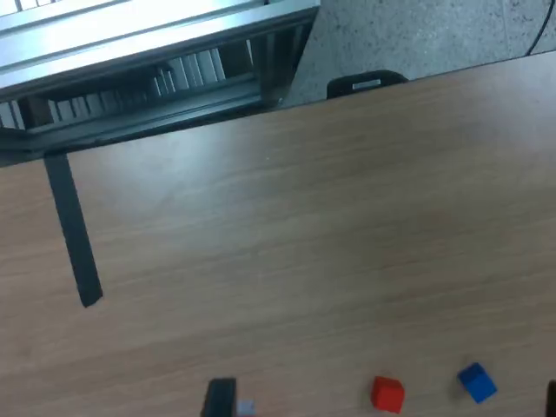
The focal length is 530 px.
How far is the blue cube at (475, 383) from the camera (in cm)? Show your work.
True size ≈ 2.6 cm
Endpoints: (467, 390), (488, 375)
Size in the image = √((488 - 467)² + (390 - 375)²) = 26 px
Depth = focal length × true size / size in the image = 530 × 2.6 / 26 = 53.0 cm
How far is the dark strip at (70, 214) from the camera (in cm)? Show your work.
True size ≈ 15.7 cm
Endpoints: (55, 155), (93, 304)
Size in the image = √((93 - 55)² + (304 - 155)²) = 154 px
Depth = focal length × true size / size in the image = 530 × 15.7 / 154 = 54.0 cm
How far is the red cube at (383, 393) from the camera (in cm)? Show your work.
True size ≈ 3.1 cm
Endpoints: (372, 391), (403, 398)
Size in the image = √((403 - 372)² + (398 - 391)²) = 32 px
Depth = focal length × true size / size in the image = 530 × 3.1 / 32 = 51.3 cm
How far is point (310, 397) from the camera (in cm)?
56.9
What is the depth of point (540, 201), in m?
0.554
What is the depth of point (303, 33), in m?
0.562
